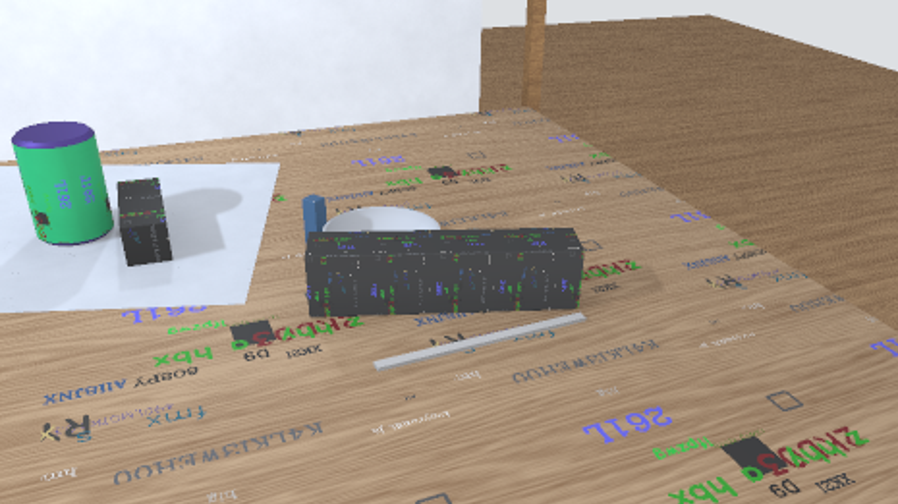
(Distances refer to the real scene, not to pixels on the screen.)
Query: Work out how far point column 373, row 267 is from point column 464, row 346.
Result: 107 millimetres
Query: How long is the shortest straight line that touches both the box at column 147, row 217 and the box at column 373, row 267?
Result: 158 millimetres
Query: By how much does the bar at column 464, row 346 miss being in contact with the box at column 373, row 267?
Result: 11 millimetres
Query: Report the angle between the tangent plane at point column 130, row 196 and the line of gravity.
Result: 90°
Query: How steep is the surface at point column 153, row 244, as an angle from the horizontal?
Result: 90°
